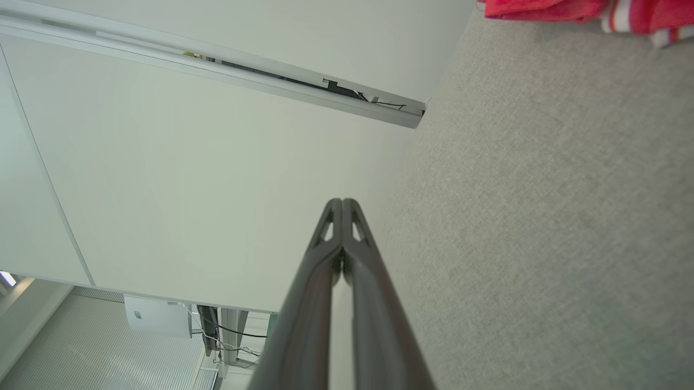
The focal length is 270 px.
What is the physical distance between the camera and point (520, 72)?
18.9cm

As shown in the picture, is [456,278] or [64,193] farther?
[64,193]

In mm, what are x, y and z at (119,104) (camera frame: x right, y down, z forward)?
(-567, -216, 644)

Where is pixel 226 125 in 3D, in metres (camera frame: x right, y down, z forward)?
(-0.308, -0.170, 0.684)

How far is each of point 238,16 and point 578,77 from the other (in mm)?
615

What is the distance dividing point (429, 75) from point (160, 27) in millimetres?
602

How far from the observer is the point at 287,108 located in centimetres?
66.1

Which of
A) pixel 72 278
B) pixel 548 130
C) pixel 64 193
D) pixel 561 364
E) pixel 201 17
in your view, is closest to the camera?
pixel 561 364

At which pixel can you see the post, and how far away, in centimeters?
(162, 58), 58.4 centimeters

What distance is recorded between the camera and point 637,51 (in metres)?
0.115

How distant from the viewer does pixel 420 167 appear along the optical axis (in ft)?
1.078

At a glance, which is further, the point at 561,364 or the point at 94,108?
the point at 94,108

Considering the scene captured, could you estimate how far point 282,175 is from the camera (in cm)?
77.4

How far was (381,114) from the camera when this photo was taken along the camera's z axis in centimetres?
67.5

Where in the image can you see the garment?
(542, 8)

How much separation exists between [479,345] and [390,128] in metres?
0.582

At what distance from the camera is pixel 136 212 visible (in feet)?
2.790

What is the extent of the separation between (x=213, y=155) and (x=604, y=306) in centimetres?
80.1

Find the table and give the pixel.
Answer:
[542, 216]

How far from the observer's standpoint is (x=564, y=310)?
12.8 centimetres
